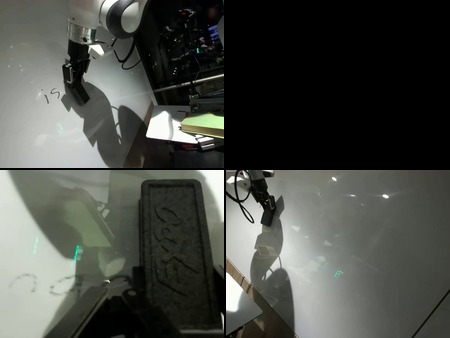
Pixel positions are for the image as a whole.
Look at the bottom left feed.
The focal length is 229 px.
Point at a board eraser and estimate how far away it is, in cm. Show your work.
Pixel: (176, 238)
Edge pixels: (140, 260), (210, 250)
Span in pixels = sqrt((210 - 140)**2 + (260 - 250)**2) = 71 px
Actual span ~ 4.9 cm
Depth = focal length * actual span / span in pixels = 229 * 4.9 / 71 = 15.8 cm
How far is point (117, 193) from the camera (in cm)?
21.0
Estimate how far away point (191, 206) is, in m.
0.172
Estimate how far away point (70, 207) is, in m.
0.201
